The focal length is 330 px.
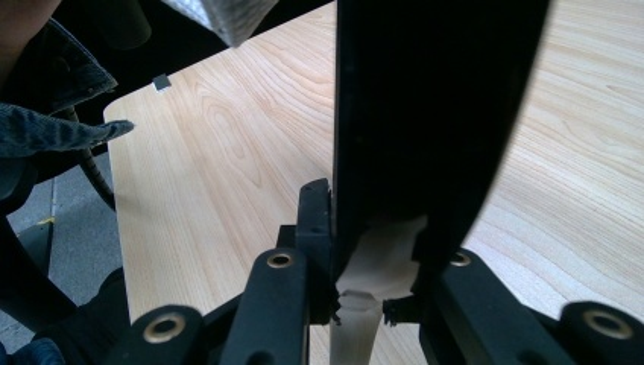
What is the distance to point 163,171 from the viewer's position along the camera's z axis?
331 millimetres

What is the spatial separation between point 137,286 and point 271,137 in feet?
0.566

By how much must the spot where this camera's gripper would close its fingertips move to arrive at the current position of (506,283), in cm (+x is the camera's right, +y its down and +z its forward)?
(9.6, 5.1, 7.4)

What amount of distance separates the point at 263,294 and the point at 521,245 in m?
0.191

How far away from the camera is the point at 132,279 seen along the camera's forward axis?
24.7 centimetres

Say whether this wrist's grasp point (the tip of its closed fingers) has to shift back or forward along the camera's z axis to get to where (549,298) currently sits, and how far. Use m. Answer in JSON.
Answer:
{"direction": "forward", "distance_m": 0.064}

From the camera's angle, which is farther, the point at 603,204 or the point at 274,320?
the point at 603,204

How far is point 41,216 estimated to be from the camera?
1.442 m

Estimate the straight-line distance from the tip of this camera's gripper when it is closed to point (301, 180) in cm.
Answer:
17.0

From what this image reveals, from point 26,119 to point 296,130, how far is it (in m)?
0.208

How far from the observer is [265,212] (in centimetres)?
26.4

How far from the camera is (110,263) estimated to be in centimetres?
118.1

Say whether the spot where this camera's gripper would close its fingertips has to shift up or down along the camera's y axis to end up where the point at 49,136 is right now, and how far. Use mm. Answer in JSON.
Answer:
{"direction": "up", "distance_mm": 31}

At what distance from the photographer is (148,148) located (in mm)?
366

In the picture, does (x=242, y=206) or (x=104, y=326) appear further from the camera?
(x=104, y=326)

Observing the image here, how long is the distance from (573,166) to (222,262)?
0.849 feet

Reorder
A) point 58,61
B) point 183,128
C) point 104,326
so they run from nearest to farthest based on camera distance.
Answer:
point 58,61, point 104,326, point 183,128

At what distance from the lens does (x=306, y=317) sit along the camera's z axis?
0.192 ft

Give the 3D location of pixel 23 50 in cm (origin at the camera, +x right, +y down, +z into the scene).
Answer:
(-15.4, -6.8, 17.0)

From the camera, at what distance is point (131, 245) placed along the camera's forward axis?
0.271m

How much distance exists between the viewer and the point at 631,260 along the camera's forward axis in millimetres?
181

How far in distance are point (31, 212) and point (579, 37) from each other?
6.462 ft

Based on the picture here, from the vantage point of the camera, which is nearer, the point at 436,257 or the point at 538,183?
the point at 436,257

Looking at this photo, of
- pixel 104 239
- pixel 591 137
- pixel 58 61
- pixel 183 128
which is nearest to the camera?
pixel 58 61

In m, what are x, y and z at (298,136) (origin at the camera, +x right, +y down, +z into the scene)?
(-0.022, -0.045, 0.322)

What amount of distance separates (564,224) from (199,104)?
0.385m

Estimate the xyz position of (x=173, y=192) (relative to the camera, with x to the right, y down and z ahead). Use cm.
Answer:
(-13.7, 0.9, 30.5)
